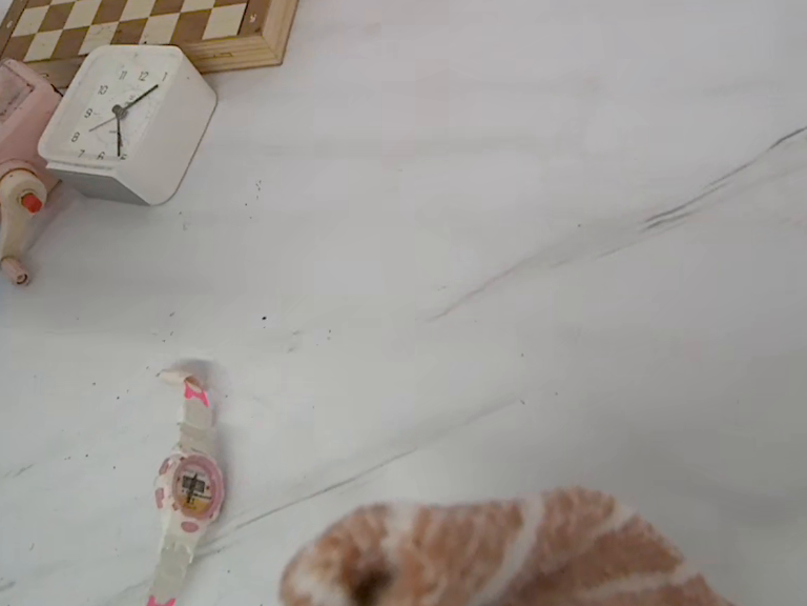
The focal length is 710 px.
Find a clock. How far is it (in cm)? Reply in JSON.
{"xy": [119, 140], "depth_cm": 41.7}
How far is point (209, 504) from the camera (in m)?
0.321
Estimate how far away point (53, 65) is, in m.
0.496
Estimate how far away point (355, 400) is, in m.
0.327
